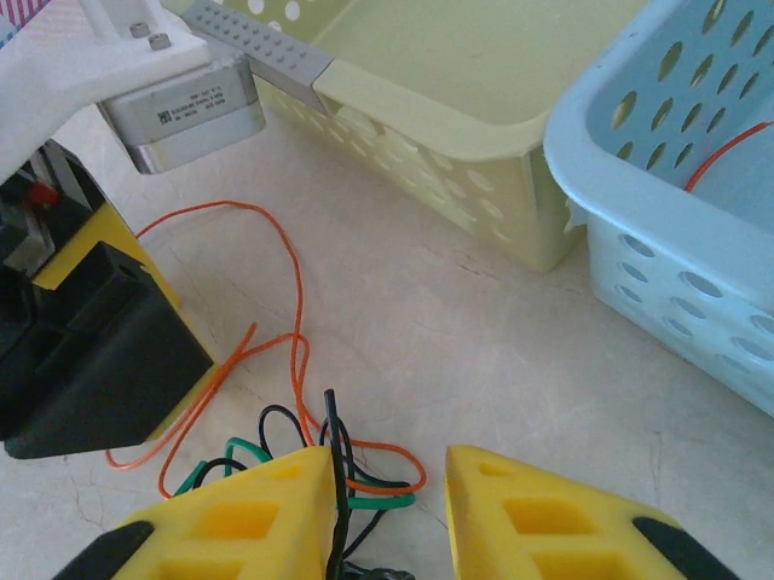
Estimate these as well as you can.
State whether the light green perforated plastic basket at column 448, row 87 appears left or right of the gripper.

right

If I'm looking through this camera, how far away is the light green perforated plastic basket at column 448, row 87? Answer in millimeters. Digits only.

218

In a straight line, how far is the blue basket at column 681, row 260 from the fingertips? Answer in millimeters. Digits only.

64

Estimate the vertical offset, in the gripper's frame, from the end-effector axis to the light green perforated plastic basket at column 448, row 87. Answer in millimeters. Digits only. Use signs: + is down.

-61

